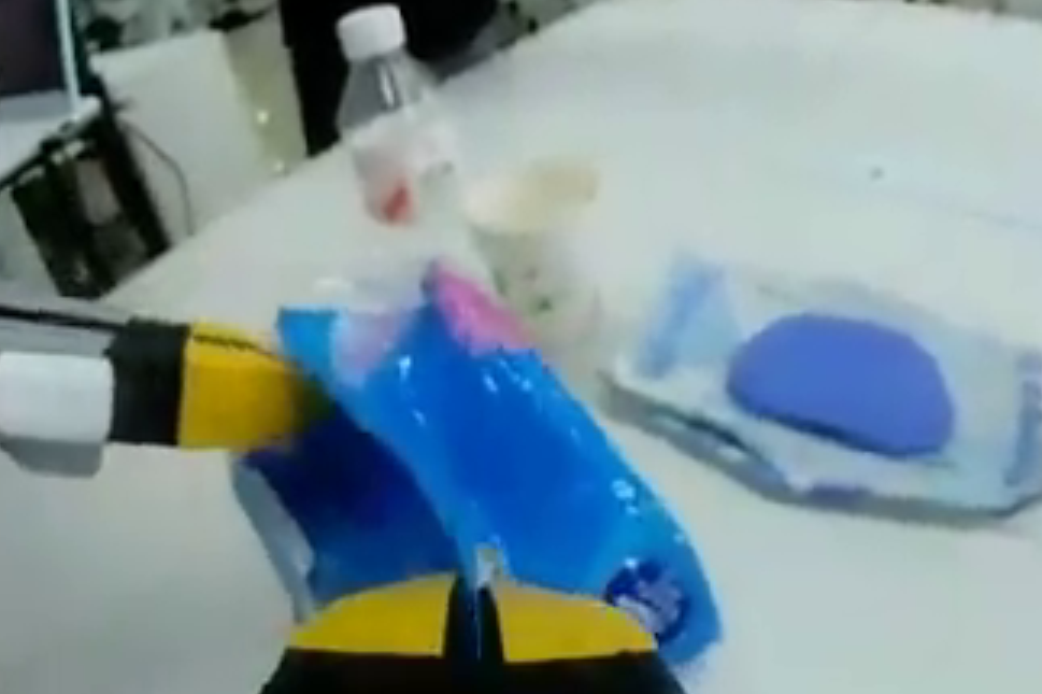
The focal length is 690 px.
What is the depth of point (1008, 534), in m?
0.190
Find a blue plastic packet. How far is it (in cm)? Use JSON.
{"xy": [533, 498], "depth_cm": 14.9}
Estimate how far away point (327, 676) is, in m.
0.073
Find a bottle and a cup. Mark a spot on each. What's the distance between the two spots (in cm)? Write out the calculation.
Bottle: at (391, 121), depth ~ 34.7 cm
Cup: at (527, 214), depth ~ 33.5 cm
Difference across the image ~ 8.5 cm
Depth difference = 34.7 - 33.5 = 1.2 cm
Straight-line distance = sqrt(difference across the image**2 + depth difference**2) = sqrt(8.5**2 + 1.2**2) = 8.6 cm
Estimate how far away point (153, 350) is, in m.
0.159
